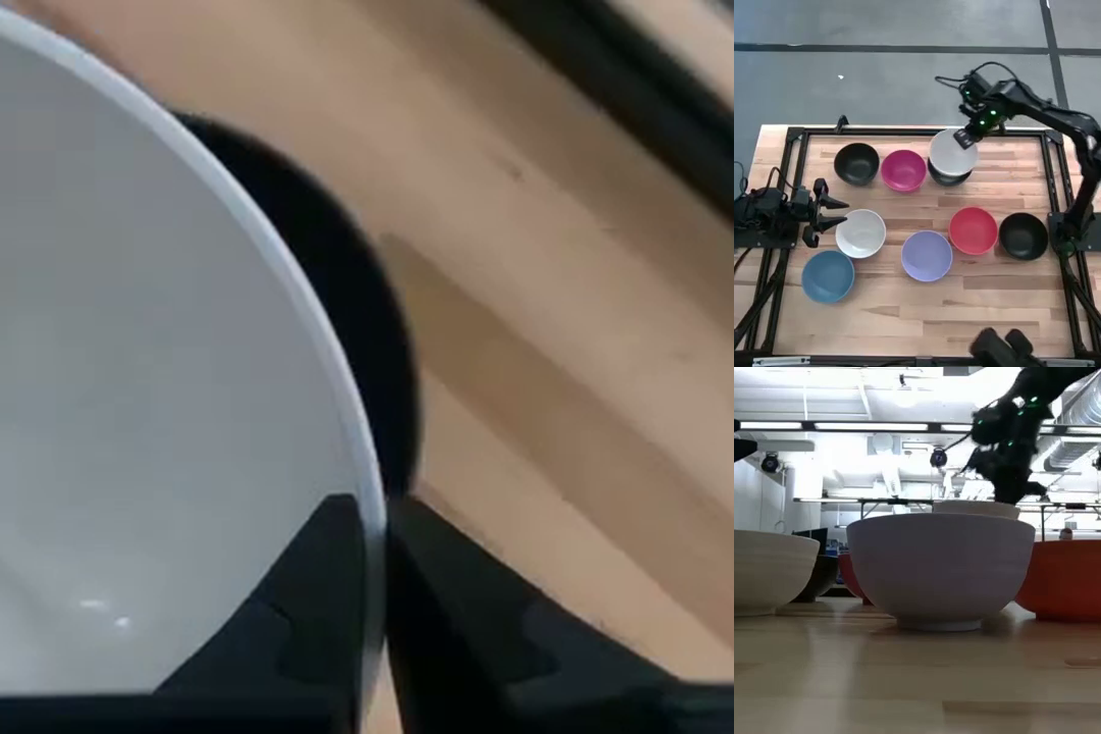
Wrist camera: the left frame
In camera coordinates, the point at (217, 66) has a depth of 25.6 cm.
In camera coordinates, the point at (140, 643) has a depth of 13.6 cm.
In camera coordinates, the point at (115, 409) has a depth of 13.1 cm.
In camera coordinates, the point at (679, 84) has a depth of 24.8 cm.
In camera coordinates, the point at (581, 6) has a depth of 24.8 cm.
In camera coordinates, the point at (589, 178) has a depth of 25.1 cm.
